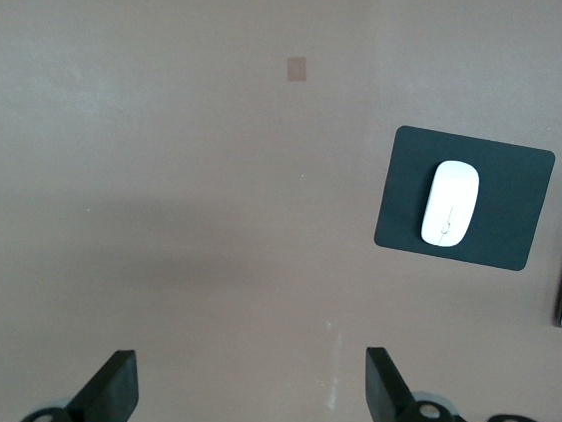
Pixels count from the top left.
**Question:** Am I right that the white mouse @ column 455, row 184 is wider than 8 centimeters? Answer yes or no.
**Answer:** No

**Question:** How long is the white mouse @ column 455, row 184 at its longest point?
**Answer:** ~0.11 meters

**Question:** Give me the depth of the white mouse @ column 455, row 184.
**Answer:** ~0.49 meters

